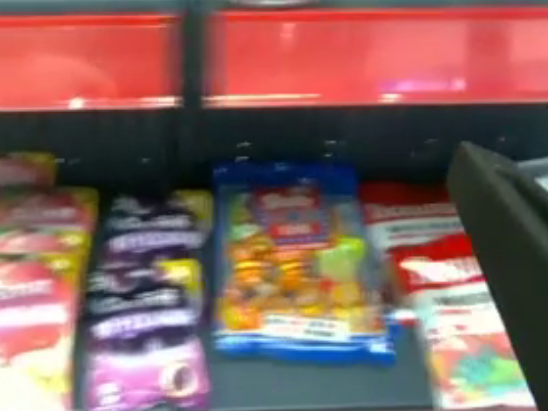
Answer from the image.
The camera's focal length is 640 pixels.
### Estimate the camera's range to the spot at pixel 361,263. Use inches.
26.4 in

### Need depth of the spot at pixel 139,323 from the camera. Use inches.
23.7 in

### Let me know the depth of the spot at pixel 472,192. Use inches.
4.9 in

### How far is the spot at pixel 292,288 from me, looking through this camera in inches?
24.9 in

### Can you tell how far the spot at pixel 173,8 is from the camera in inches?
10.4 in

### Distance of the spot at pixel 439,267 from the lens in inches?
26.3 in

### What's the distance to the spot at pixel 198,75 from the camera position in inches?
10.6 in

